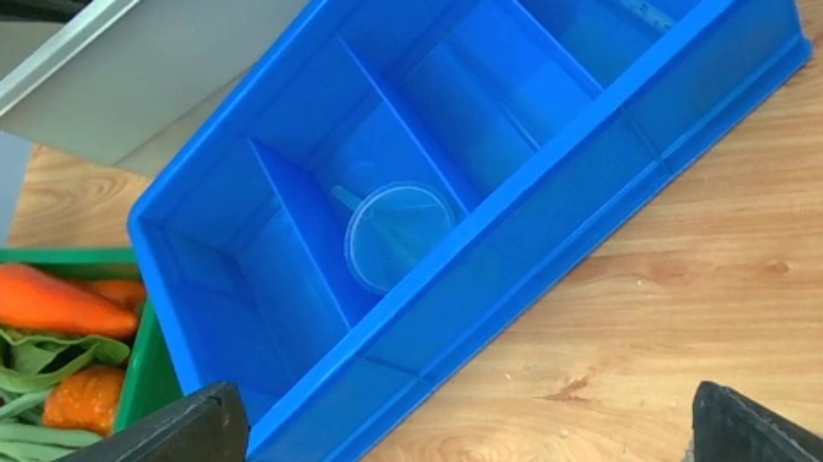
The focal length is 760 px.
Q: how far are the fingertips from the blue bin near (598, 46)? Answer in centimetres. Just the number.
31.3
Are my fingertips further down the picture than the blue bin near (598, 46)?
yes
